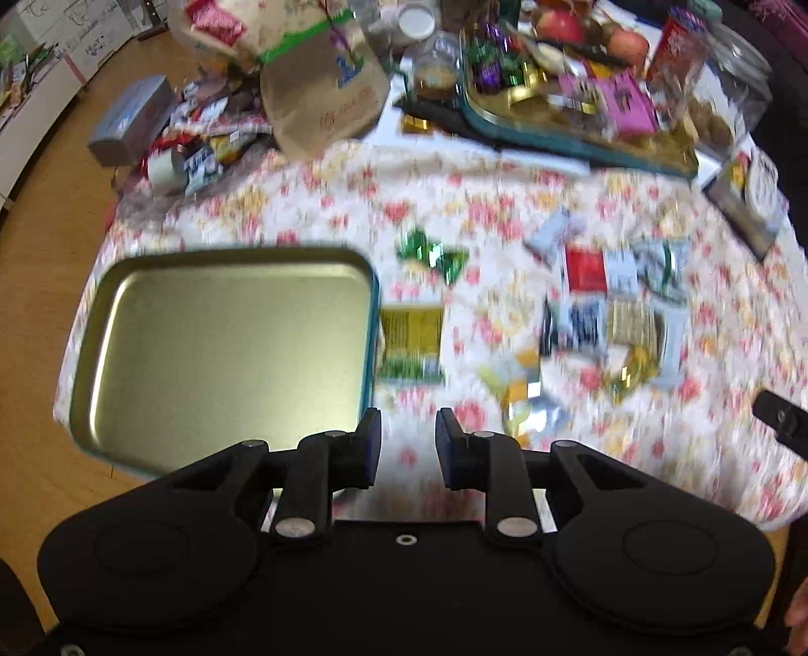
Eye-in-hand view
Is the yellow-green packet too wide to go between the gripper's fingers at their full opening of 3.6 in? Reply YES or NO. NO
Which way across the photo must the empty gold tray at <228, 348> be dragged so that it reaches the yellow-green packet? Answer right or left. right
